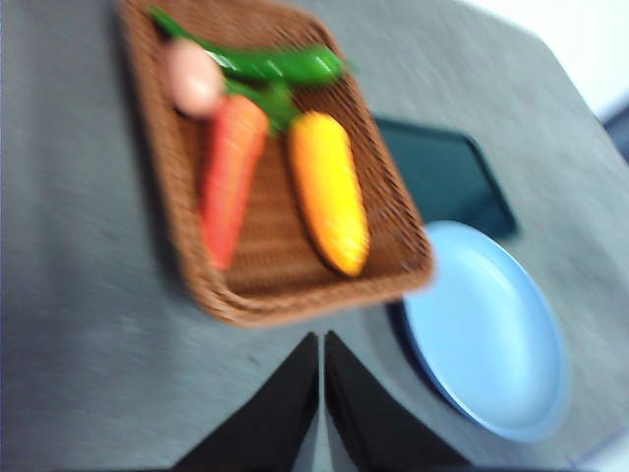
<question>Forward gap along the approach axis between gripper tips and the carrot at pixel <231, 177>? Answer in centimetres. A rough figure will do.</question>
<answer>20 centimeters</answer>
<question>Which horizontal and vertical shift centers the end effector on the carrot at pixel <231, 177>? Answer in centimetres. A rough figure will do.</question>
<answer>6 centimeters left, 0 centimeters up</answer>
